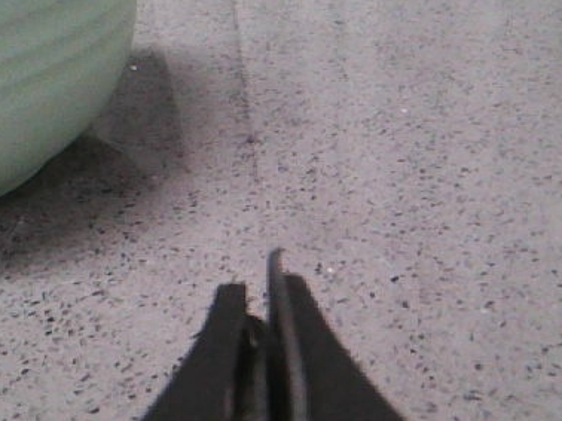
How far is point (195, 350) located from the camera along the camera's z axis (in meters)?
0.092

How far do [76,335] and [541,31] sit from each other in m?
0.280

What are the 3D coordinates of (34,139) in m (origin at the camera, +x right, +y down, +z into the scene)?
(-0.084, -0.024, 0.247)

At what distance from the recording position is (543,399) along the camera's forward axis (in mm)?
197

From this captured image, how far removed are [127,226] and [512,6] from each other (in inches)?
10.30

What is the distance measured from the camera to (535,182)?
272 millimetres

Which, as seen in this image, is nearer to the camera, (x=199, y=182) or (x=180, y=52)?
(x=199, y=182)

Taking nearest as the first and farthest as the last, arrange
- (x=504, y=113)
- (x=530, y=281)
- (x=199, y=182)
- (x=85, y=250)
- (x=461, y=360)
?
(x=461, y=360) < (x=530, y=281) < (x=85, y=250) < (x=199, y=182) < (x=504, y=113)

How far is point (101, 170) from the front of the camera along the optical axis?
305 mm

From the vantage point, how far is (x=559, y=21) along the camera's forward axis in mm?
387

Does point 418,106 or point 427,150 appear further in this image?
point 418,106

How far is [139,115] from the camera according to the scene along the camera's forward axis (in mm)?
344

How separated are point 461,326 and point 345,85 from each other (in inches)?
6.34

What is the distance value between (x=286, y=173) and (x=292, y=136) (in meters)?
0.029

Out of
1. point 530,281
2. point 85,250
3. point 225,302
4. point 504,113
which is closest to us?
point 225,302

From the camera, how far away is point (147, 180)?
295 mm

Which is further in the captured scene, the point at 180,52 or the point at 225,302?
the point at 180,52

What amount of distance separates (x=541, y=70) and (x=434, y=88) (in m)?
0.051

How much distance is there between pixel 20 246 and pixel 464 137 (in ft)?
0.586

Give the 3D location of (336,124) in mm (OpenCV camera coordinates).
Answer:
(24, -38, 320)

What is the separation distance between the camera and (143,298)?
23.9cm

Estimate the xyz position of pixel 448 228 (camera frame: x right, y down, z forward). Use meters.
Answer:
(0.057, 0.006, 0.255)

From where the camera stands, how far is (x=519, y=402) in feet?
0.645
